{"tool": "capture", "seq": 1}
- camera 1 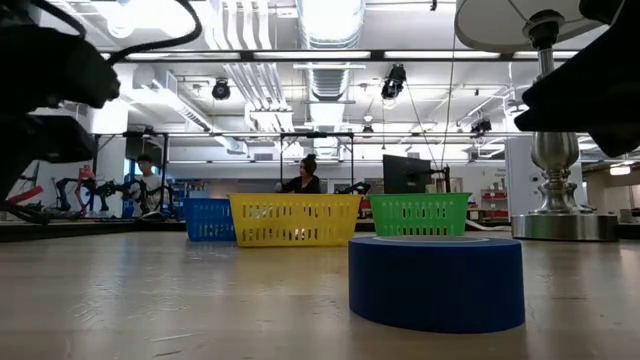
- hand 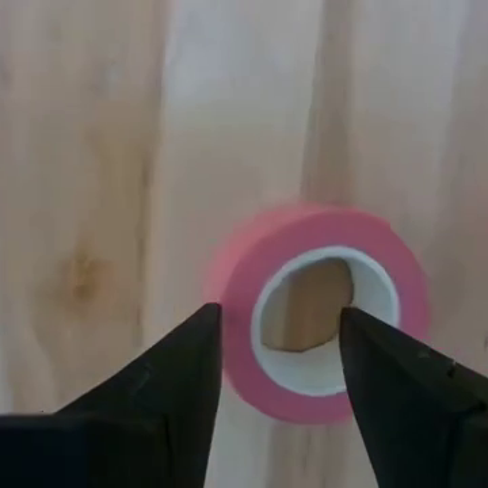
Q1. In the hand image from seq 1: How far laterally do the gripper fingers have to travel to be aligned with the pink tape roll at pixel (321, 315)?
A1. right: 17 mm

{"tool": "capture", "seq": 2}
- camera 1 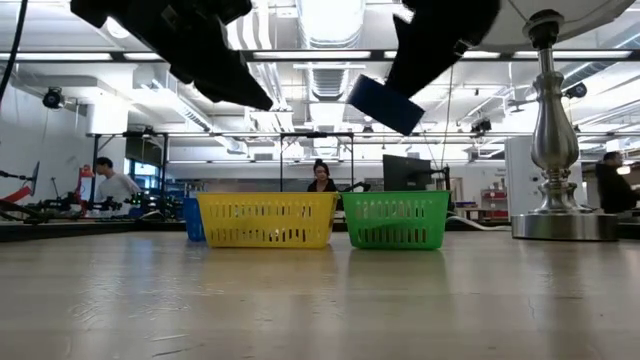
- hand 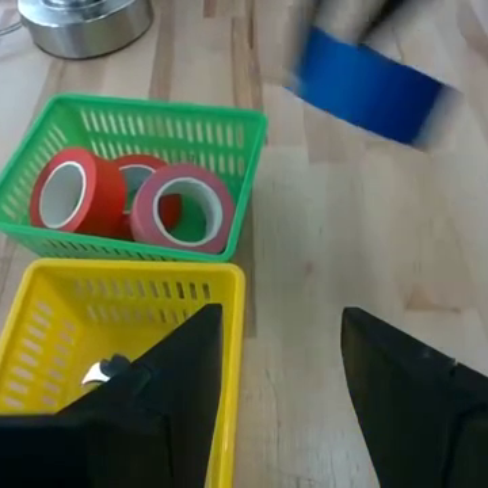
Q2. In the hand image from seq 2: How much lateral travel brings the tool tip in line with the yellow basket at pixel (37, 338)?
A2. left: 117 mm

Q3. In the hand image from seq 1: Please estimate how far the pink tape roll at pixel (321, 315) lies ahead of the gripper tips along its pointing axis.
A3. about 38 mm

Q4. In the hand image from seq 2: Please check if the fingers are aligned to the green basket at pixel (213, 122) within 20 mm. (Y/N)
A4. N

